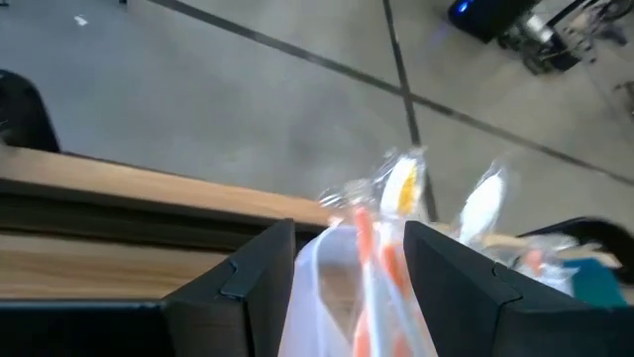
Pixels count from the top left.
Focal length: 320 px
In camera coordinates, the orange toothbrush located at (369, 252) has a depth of 13.5 centimeters.
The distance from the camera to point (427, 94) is 214.6 centimeters.
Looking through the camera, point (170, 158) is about 111.2 centimeters away.
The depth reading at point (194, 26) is 144.2 centimeters.
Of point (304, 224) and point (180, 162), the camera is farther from point (180, 162).
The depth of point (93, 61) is 113.2 centimeters.
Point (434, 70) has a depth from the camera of 234.6 centimeters.
